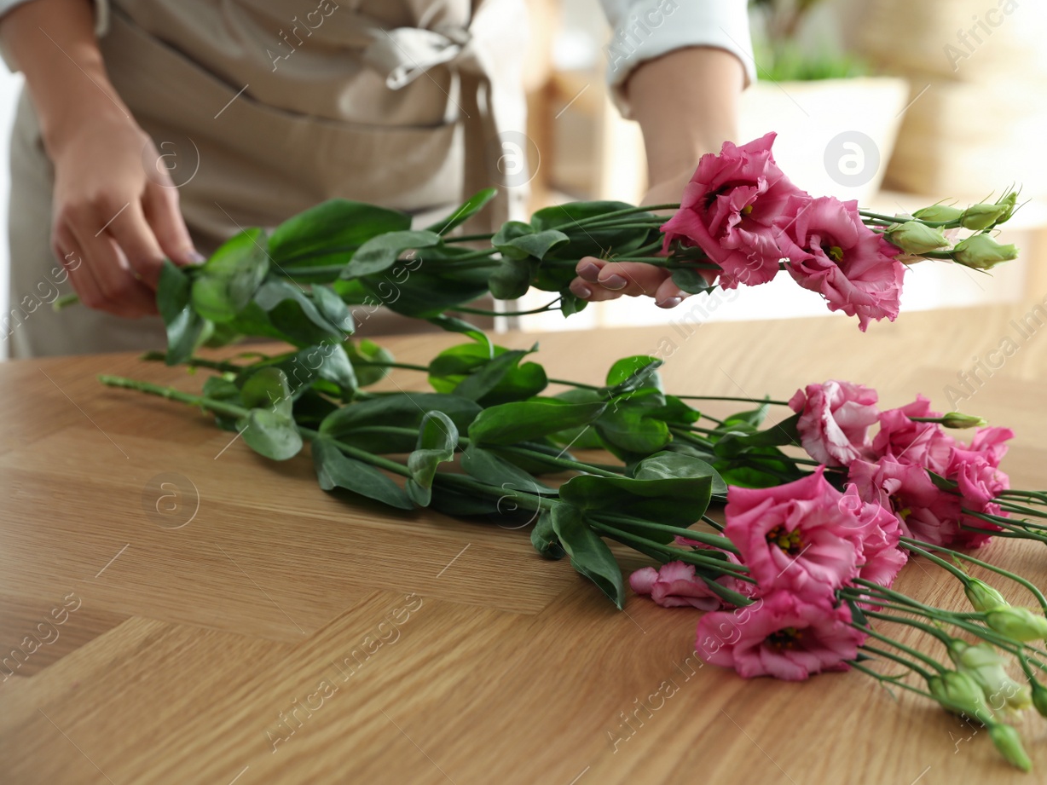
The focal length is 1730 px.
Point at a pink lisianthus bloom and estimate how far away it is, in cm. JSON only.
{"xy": [781, 637], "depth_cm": 68.1}
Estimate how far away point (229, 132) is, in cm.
111.9
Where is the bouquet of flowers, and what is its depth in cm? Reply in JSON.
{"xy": [666, 447], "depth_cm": 77.8}
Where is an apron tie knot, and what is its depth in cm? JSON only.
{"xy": [411, 52], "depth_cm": 109.3}
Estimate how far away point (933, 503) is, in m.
0.742
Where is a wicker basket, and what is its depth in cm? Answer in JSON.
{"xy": [1006, 71], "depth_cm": 197.6}
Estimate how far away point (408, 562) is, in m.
0.745
